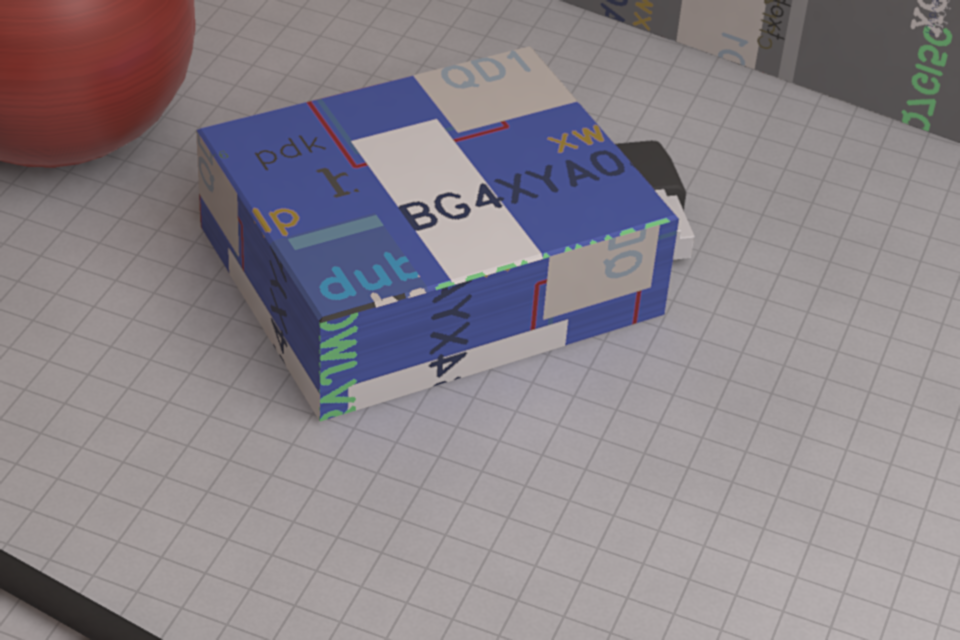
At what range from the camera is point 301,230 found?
1.438 ft

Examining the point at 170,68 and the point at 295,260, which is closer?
the point at 295,260

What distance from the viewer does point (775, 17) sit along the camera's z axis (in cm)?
52.7

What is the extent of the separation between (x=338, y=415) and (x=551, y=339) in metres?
0.050

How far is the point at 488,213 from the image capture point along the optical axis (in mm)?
446

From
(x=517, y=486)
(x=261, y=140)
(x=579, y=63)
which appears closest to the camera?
(x=517, y=486)

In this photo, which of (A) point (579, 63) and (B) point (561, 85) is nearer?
(B) point (561, 85)

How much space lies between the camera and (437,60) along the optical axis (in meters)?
0.536

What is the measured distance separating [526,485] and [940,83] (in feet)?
0.530

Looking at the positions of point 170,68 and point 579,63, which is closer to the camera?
point 170,68

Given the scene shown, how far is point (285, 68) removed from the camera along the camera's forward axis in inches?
20.85

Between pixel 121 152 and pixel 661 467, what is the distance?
0.156 metres

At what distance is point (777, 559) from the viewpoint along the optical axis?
0.418 m

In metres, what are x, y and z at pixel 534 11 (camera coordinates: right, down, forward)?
(0.014, -0.081, 0.554)

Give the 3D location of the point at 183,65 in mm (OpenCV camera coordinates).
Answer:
(-68, -58, 481)

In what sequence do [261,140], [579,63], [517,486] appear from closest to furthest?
1. [517,486]
2. [261,140]
3. [579,63]

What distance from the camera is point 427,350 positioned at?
1.440ft

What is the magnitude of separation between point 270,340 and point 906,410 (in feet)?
0.451

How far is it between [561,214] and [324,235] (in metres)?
0.051

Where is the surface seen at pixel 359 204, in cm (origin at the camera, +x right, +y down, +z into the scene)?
(-2.5, -2.4, 44.6)

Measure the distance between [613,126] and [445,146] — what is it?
0.233 feet

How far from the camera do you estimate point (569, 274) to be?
0.444 m

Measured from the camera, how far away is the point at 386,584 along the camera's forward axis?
0.407 m
